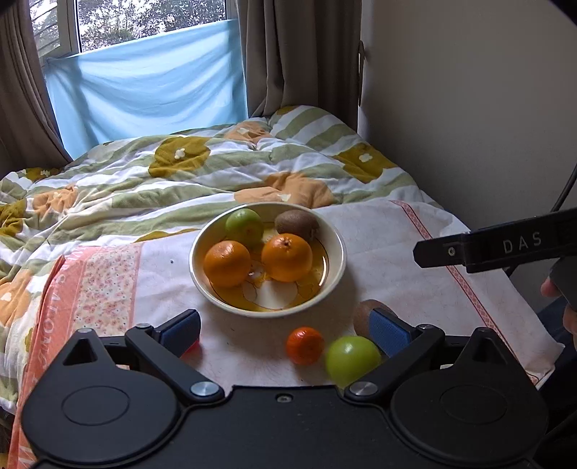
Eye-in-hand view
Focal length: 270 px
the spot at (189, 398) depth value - 58 mm.
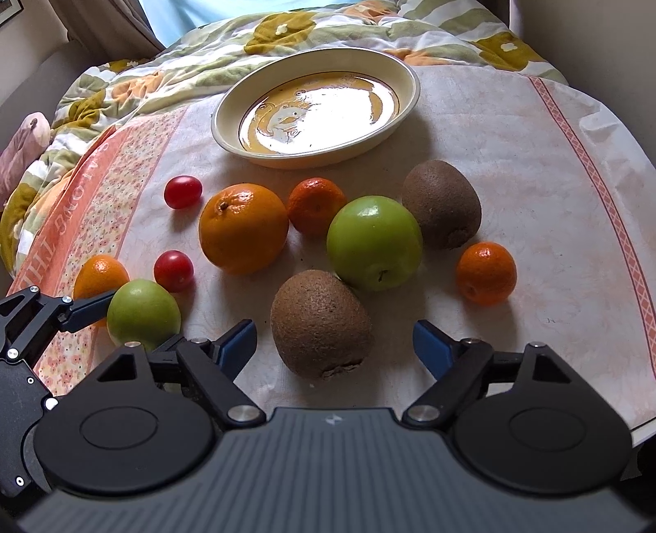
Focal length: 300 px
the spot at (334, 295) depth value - 152 mm.
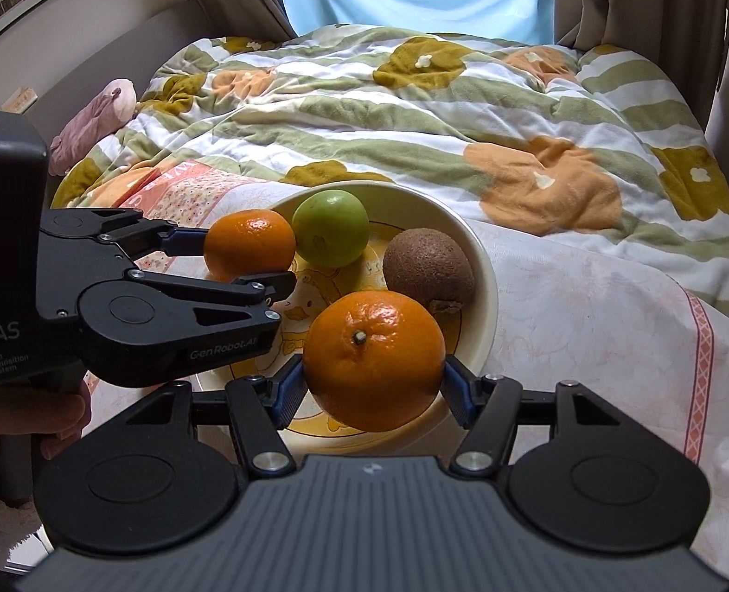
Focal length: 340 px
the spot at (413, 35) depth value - 779 mm.
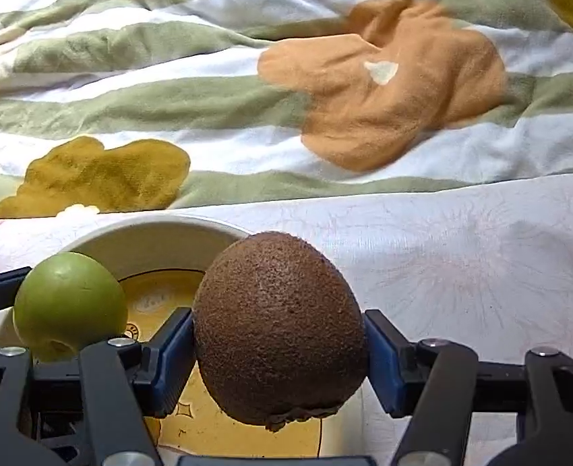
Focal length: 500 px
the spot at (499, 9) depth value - 525 mm.
